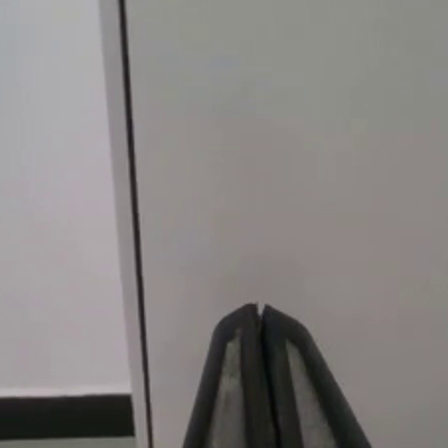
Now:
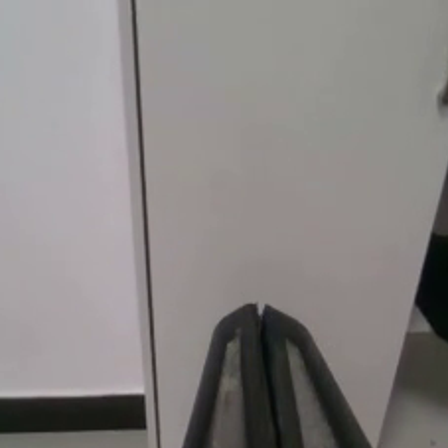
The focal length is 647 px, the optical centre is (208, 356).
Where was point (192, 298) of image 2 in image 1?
[197, 248]
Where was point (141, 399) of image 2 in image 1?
[127, 400]
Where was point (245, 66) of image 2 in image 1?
out of view
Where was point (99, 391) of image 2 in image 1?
[79, 390]
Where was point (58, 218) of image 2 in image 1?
[19, 162]
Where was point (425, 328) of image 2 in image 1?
out of view
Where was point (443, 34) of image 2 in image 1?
out of view
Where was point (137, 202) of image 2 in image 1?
[109, 80]
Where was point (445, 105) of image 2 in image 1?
out of view
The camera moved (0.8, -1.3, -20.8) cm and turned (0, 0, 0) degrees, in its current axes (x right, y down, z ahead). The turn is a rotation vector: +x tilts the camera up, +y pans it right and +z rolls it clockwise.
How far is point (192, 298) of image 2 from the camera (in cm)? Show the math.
In image 1: (197, 248)
Lens distortion: small
Without the rotation = (197, 248) rotated by (0, 0, 0) degrees = (197, 248)
Shift in y = 248 - 298 = -50 px
Pixels from centre = 248 - 356 = -108 px
Depth = (focal length * move down - pixels from centre * move ahead) / shift = (647 * (-1.3) - (-108) * (-20.8)) / (-50) = (-841.1 - 2246.4) / (-50) = -3087.5 / (-50) = 61.8 cm
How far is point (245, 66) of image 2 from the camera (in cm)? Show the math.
In image 1: out of view, so can't triangulate
Depth ≈ 48.3 cm
